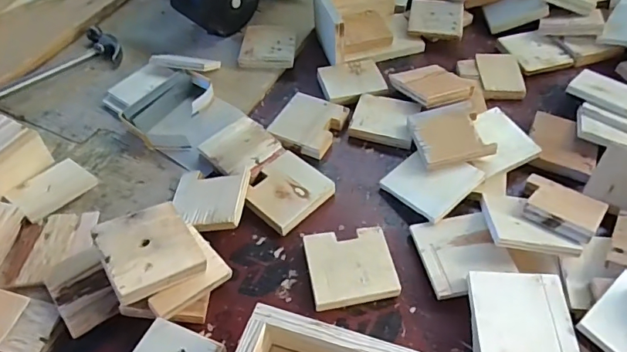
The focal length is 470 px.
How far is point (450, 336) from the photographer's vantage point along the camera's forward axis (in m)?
0.476

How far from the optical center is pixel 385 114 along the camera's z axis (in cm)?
65.2

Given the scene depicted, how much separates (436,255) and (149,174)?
0.375 meters

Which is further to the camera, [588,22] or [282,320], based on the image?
[588,22]

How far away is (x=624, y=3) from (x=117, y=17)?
2.742 ft

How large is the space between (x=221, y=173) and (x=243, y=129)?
0.251 feet

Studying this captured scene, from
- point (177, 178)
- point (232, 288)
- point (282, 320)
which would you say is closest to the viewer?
point (282, 320)

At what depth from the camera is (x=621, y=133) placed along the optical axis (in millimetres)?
593

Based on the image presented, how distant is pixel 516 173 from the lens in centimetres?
60.1

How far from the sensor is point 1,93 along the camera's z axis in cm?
68.6

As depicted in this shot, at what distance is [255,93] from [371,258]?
1.090 ft

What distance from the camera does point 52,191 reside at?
1.922 feet

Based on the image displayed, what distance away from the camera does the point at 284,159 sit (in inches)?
23.77

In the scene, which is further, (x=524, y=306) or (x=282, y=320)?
(x=524, y=306)

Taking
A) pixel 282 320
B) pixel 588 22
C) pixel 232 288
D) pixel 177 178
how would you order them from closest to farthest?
pixel 282 320 → pixel 232 288 → pixel 177 178 → pixel 588 22

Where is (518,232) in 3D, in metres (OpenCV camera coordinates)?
(0.216, 0.060, 0.495)

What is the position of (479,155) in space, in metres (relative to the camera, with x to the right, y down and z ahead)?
(0.201, -0.025, 0.568)

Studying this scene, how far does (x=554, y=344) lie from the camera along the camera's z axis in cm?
43.5

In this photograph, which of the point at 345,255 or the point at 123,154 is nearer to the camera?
the point at 345,255

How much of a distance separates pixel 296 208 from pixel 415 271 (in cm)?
15.3

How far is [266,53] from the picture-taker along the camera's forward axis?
74.6 centimetres

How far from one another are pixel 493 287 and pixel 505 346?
0.189 ft

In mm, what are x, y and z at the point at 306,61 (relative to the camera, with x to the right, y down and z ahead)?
(-12, -186, 760)
